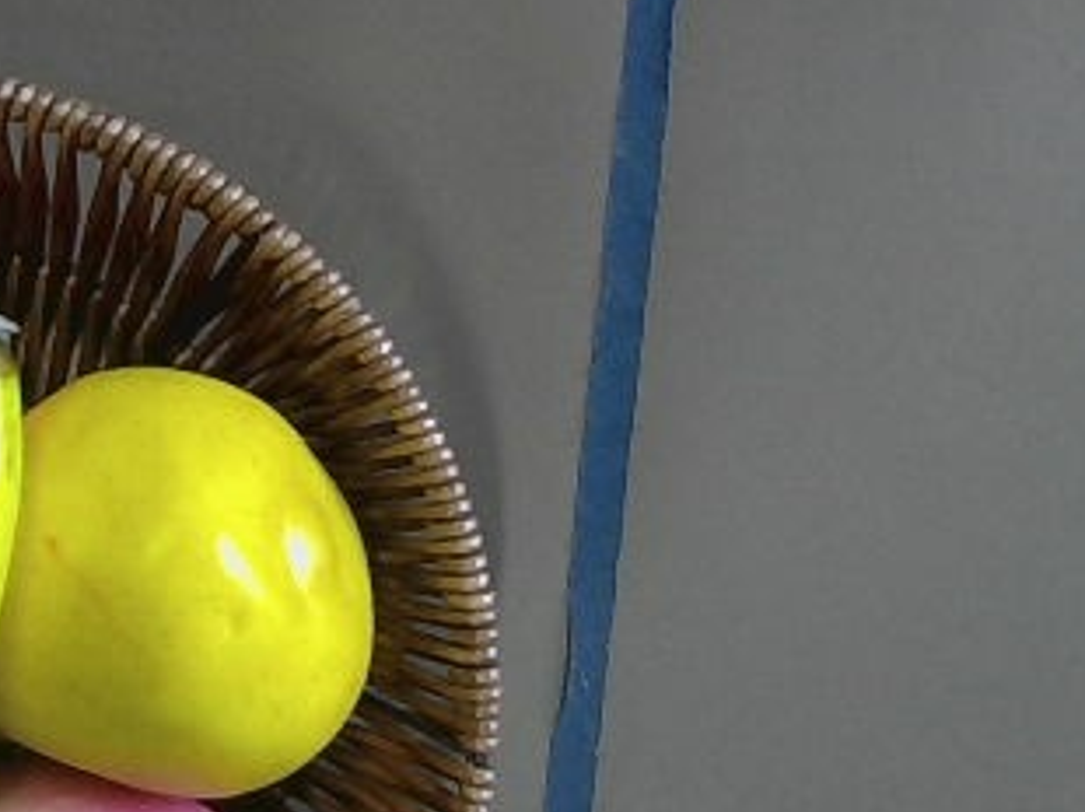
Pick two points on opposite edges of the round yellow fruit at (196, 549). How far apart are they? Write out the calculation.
Real size ≈ 6.9 cm
Edge pixels: (158, 794), (223, 383)
Size in the image = sqrt((223 - 158)^2 + (794 - 383)^2) = 416 px
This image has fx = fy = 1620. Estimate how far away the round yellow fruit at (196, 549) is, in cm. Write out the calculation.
Distance from the camera = focal length * real size / size in the image = 1620 * 6.9 / 416 = 26.9 cm
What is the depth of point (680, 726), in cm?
34.1
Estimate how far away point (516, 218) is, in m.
0.33
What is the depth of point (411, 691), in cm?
30.8
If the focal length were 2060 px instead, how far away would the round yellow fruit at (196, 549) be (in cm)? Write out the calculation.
Distance from the camera = focal length * real size / size in the image = 2060 * 6.9 / 416 = 34.2 cm
